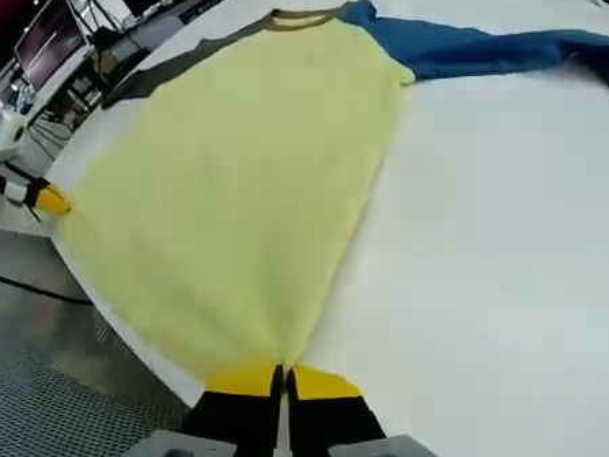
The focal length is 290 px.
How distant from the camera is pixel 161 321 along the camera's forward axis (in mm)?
157

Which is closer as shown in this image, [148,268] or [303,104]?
[148,268]

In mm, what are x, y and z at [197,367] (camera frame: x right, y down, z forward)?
(-57, 76, 136)

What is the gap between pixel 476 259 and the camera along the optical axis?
12.3 centimetres

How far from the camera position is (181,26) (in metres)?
1.674

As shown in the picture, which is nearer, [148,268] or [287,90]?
[148,268]

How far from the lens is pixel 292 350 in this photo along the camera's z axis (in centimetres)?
12.7

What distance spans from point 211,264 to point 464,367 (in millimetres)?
146

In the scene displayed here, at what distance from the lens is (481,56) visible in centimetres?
18.0

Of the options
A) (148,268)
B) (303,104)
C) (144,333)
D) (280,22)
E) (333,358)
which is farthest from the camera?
(280,22)

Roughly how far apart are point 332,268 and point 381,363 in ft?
0.172

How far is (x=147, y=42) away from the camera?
1871 millimetres

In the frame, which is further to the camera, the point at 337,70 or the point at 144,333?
the point at 337,70

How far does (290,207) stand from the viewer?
167mm

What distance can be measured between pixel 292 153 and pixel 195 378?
0.503 feet

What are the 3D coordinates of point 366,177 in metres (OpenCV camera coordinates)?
(0.036, -0.030, 0.164)

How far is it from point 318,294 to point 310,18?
1.242 ft

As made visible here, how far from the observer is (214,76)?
0.309 meters

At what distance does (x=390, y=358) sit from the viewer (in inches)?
4.50

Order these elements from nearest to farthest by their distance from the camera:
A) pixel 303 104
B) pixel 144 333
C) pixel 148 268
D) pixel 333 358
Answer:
pixel 333 358 < pixel 144 333 < pixel 148 268 < pixel 303 104

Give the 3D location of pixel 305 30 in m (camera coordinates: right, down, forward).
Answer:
(0.007, -0.255, 0.307)

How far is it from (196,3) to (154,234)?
239.2 centimetres

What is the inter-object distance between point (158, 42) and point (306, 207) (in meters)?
2.625
